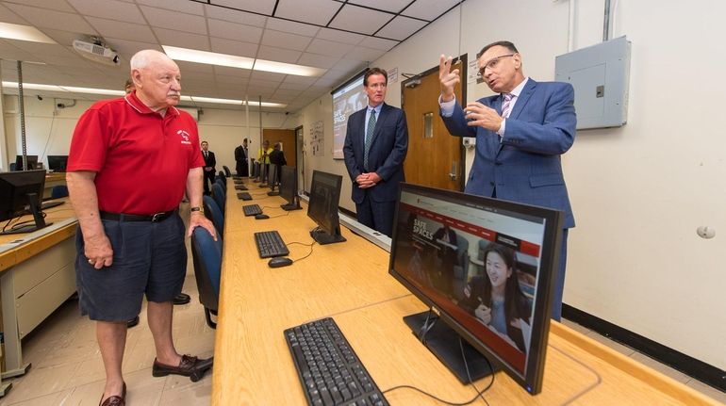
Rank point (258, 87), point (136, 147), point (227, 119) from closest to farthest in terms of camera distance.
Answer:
point (136, 147), point (258, 87), point (227, 119)

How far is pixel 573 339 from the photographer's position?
807 millimetres

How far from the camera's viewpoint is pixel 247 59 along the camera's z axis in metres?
5.00

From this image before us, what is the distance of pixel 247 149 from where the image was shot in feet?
28.0

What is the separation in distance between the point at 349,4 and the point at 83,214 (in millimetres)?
2916

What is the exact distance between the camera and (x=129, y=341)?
2043mm

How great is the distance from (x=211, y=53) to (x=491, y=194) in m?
4.83

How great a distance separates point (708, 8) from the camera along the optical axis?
5.15ft

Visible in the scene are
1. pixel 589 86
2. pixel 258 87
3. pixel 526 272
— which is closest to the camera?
pixel 526 272

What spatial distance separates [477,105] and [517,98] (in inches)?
12.7

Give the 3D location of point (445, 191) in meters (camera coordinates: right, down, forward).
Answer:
(0.20, -0.03, 0.75)

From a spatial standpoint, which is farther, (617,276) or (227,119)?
(227,119)

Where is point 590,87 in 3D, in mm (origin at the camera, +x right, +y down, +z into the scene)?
(1420, -723, 1975)

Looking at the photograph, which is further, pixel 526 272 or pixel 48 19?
pixel 48 19

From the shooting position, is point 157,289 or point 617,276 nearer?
point 157,289

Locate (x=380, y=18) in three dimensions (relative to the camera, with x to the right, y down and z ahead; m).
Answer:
(0.19, -1.99, 3.41)

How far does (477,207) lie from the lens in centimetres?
65

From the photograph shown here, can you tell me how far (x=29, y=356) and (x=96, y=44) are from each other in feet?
12.8

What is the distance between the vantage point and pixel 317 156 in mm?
7938

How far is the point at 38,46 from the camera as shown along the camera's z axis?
14.3 feet

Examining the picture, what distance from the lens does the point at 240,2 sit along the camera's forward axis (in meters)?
3.11

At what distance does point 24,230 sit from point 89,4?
2.48 metres

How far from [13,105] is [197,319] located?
10.1 metres
